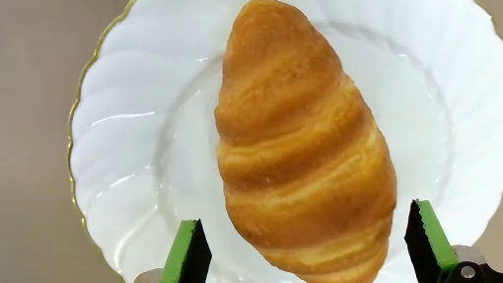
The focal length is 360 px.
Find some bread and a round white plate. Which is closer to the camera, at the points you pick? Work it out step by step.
Bread: at (301, 146), depth ~ 11.8 cm
Round white plate: at (454, 56), depth ~ 14.7 cm
Depths: 11.8 < 14.7
Answer: bread
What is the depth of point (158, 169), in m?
0.150
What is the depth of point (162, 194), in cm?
15.5
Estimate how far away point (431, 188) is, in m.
0.177
